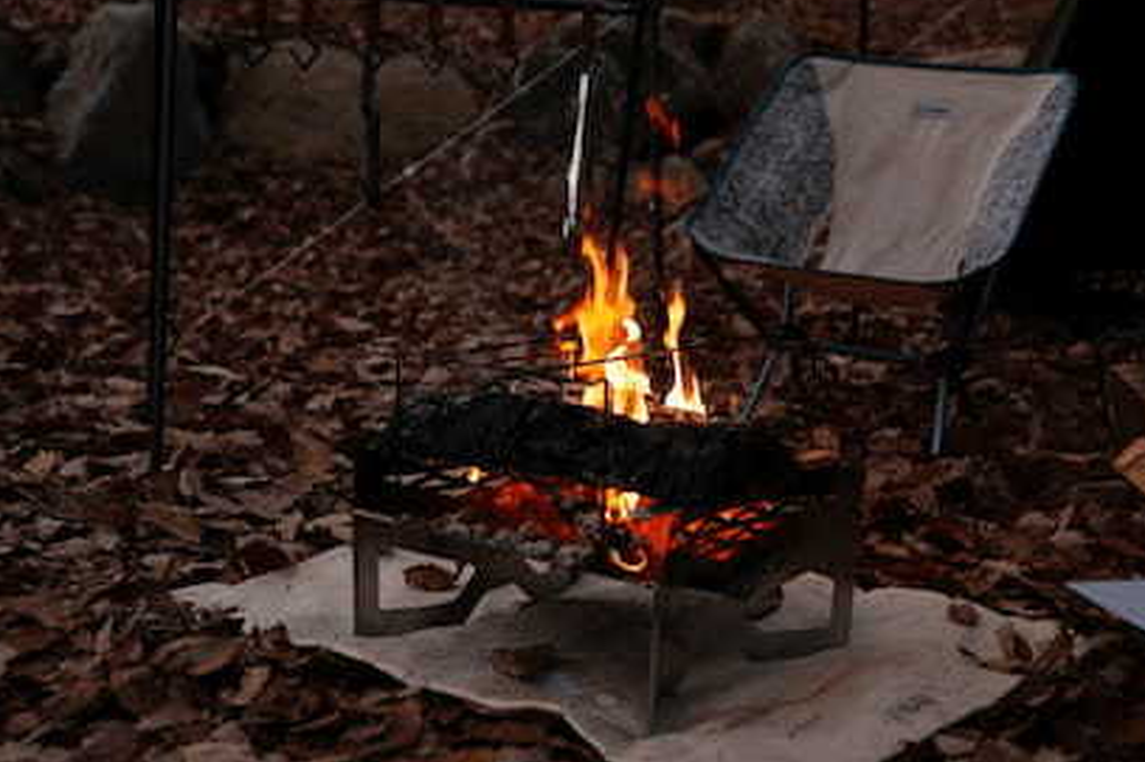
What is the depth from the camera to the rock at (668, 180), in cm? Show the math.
Edge pixels: (629, 185), (707, 185)
Real span across the line of sight ≈ 35.7 cm
Span in the image = 707 - 629 = 78 px
Focal length ≈ 1740 px
Depth = focal length · real span / span in the image = 1740 · 35.7 / 78 = 796.4 cm
